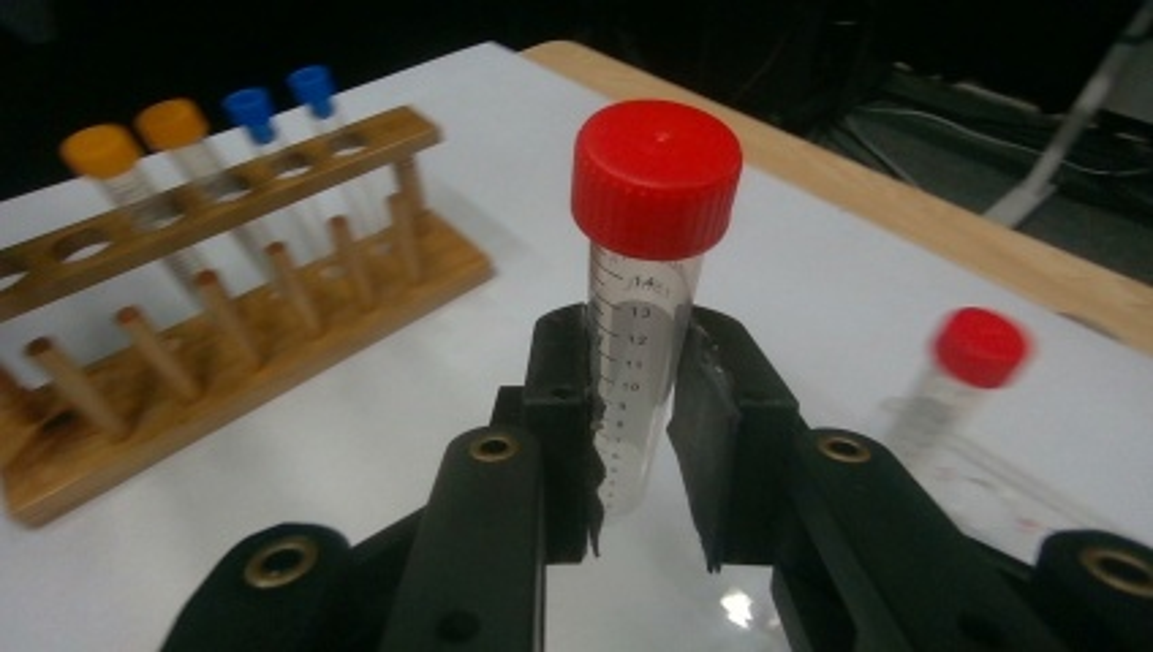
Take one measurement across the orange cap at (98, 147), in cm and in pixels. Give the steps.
Physical size ≈ 2.1 cm
Edge pixels: (88, 127), (112, 176)
Size in pixels = sqrt((112 - 88)^2 + (176 - 127)^2) = 55 px
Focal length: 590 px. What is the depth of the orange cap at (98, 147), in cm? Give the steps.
Depth = focal length * physical size / size in pixels = 590 * 2.1 / 55 = 22.5 cm
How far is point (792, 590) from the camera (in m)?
0.069
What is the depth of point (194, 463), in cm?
26.7
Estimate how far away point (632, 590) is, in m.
0.229
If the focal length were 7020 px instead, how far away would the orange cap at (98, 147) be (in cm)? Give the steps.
Depth = focal length * physical size / size in pixels = 7020 * 2.1 / 55 = 268.0 cm
